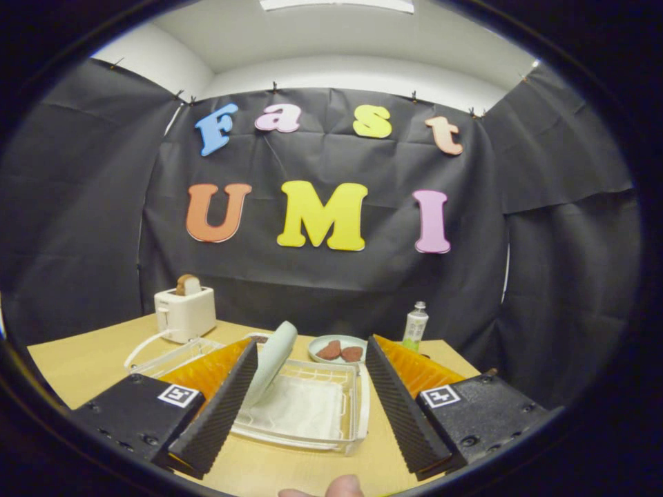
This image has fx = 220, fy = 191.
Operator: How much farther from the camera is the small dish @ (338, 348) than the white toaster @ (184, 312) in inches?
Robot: 4.9 in
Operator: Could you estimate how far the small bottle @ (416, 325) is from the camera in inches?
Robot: 21.8 in
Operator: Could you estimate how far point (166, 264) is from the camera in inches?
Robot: 32.8 in
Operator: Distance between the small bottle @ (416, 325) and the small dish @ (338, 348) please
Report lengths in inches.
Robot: 10.0 in
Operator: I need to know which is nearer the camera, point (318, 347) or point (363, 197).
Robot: point (318, 347)
